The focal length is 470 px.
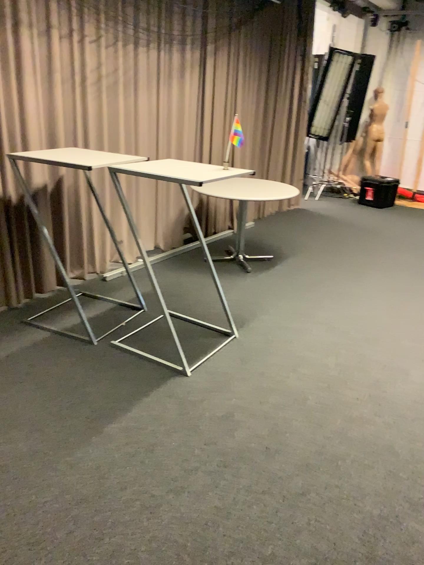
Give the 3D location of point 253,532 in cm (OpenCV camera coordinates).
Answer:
(16, 94, 172)

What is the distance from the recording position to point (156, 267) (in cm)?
429

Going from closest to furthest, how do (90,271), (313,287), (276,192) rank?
(276,192)
(90,271)
(313,287)

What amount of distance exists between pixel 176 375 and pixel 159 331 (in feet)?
1.76

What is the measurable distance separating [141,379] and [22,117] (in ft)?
6.15

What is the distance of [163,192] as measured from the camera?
4.62m

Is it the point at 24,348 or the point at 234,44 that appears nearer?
the point at 24,348

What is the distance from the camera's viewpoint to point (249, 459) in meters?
2.07

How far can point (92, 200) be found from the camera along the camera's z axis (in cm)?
376

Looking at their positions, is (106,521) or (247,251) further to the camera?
(247,251)

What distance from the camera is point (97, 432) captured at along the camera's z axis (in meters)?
2.16

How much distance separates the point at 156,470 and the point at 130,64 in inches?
122

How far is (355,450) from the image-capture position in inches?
85.1

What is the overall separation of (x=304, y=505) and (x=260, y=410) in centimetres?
61

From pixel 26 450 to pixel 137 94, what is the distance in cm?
293

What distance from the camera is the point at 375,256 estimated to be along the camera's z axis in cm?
496

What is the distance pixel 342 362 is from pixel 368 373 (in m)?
0.17

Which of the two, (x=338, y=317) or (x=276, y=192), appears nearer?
(x=276, y=192)

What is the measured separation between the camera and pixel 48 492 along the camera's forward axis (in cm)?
183

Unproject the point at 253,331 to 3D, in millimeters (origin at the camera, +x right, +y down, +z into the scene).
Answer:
(293, 375, 3217)

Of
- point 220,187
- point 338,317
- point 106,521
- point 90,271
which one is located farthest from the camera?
point 90,271

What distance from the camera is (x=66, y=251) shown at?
12.0 feet

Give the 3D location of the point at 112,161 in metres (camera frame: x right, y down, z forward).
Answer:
(-0.53, -0.62, 2.51)
